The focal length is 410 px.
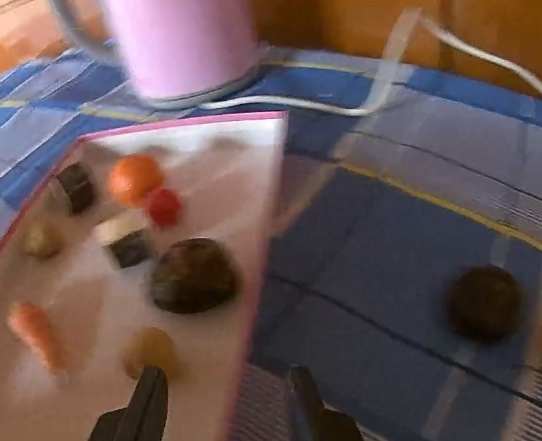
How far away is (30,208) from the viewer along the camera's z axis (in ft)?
0.93

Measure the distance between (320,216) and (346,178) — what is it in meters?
0.04

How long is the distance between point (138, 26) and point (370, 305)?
0.33 m

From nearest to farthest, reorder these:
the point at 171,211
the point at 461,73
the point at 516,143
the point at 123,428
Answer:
the point at 123,428 < the point at 171,211 < the point at 516,143 < the point at 461,73

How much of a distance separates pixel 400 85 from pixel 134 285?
321mm

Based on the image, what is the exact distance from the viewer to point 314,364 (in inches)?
7.54

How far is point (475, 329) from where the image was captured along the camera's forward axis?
0.18 metres

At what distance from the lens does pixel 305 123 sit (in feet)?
1.15

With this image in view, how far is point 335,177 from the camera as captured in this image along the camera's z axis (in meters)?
0.29

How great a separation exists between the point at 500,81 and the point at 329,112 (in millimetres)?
212

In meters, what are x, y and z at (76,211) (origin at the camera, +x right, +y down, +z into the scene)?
(-0.151, -0.010, 0.297)

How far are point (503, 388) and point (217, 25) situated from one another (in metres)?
0.38

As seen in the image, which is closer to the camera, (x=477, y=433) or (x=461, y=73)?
(x=477, y=433)

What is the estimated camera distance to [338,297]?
21.9cm

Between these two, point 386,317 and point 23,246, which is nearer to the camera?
point 386,317

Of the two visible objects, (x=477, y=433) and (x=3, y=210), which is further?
(x=3, y=210)

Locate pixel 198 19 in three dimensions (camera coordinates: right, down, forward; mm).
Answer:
(-65, -196, 361)

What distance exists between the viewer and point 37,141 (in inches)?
17.43

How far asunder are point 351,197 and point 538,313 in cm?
14.4

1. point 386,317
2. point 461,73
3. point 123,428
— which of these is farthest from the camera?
point 461,73

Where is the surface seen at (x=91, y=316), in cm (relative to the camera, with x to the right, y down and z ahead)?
(-10.6, 5.6, 22.2)

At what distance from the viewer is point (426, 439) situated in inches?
6.18

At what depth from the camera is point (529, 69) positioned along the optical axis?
1.189ft
